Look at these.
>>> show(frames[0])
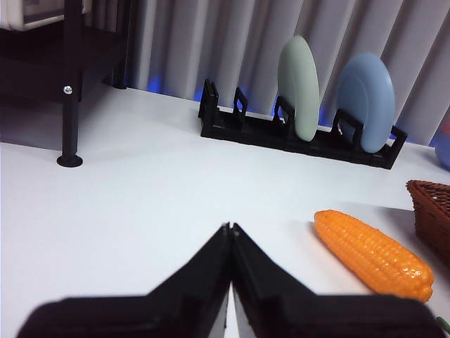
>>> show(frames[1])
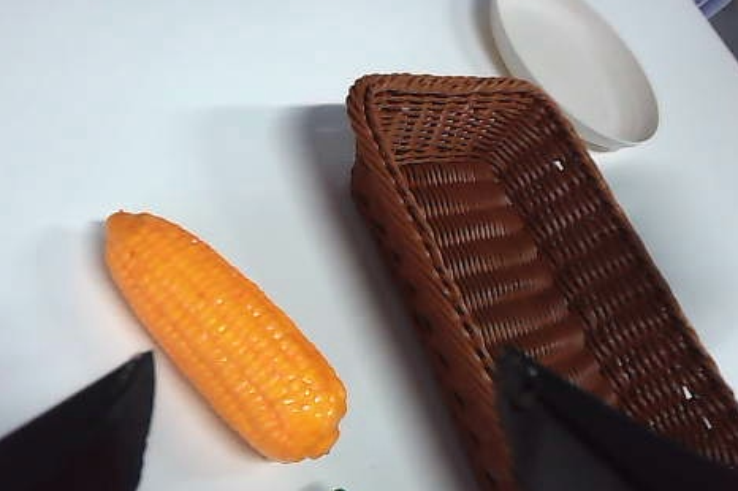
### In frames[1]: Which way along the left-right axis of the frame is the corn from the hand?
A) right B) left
B

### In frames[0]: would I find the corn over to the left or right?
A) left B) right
B

